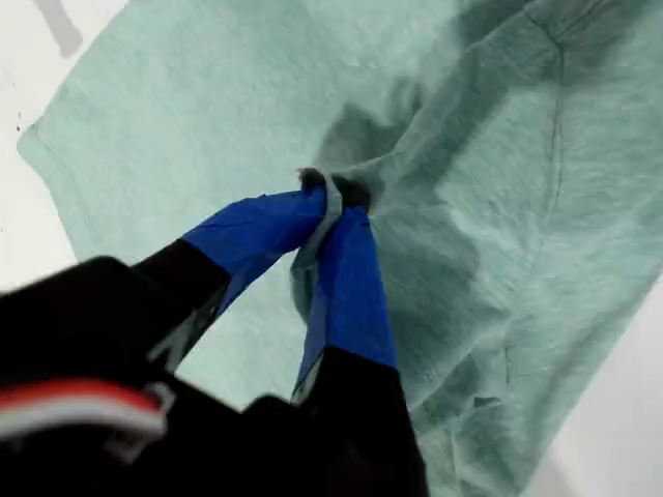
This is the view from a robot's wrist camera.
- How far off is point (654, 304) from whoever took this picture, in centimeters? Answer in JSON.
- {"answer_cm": 13.0}
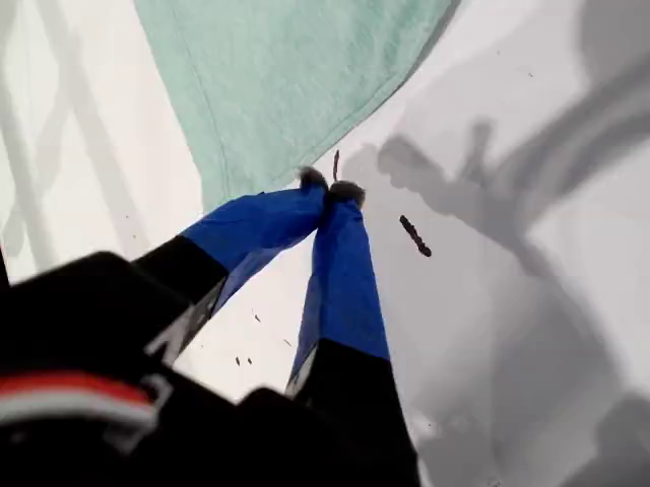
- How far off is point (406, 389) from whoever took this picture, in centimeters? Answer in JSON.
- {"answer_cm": 8.5}
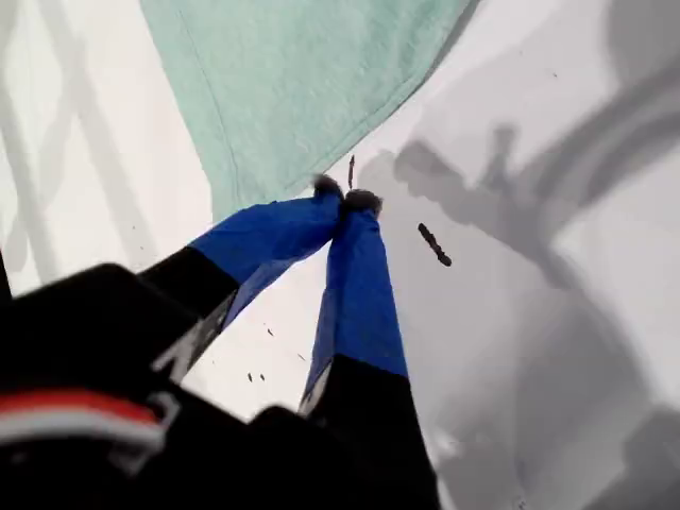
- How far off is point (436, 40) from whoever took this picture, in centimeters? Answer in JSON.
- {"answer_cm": 7.3}
